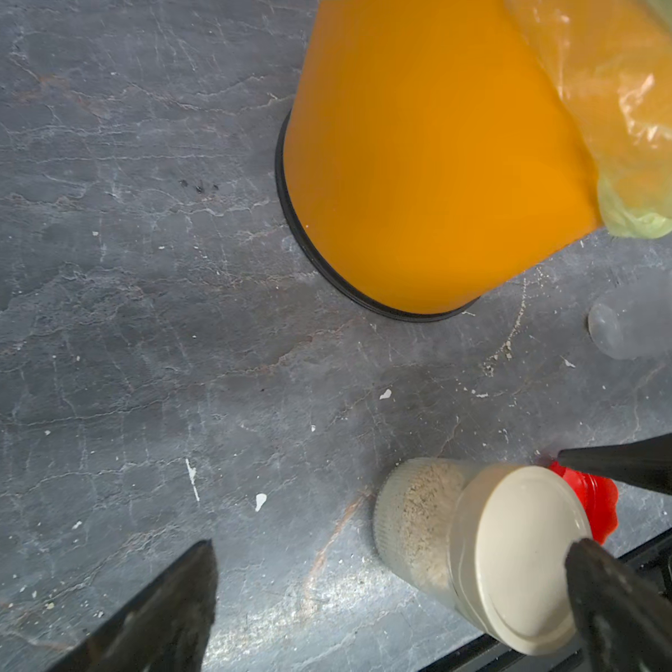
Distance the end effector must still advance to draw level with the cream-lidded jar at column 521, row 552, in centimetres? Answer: Around 5.6 cm forward.
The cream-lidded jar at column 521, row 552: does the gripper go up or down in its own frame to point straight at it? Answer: Move the gripper down.
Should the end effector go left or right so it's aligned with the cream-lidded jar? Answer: Confirmed: right.
